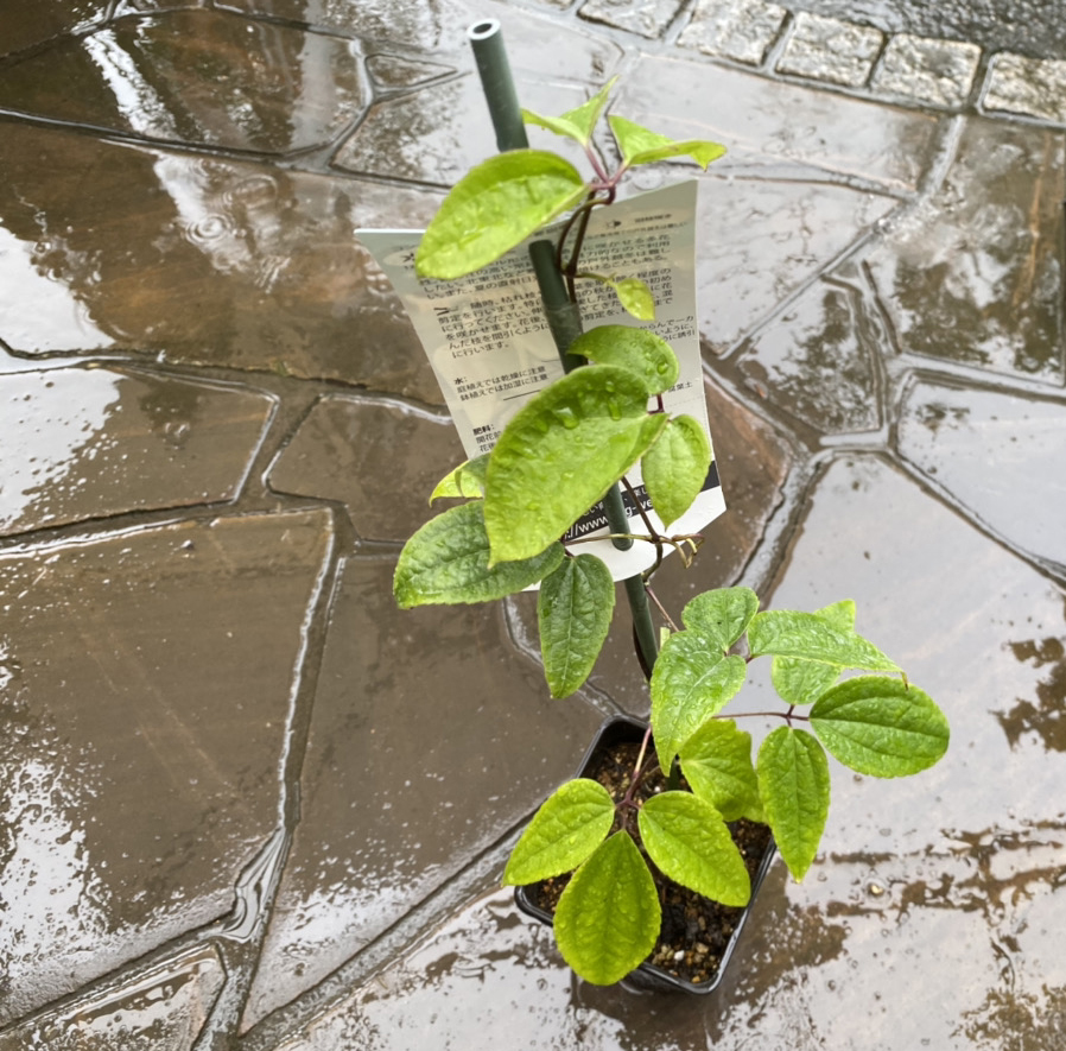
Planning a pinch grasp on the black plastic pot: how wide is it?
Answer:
Something like 0.102 m.
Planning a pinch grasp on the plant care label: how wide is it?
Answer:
Something like 0.102 m.
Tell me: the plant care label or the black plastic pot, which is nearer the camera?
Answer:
The plant care label is closer.
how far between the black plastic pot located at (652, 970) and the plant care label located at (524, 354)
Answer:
About 0.254 m.
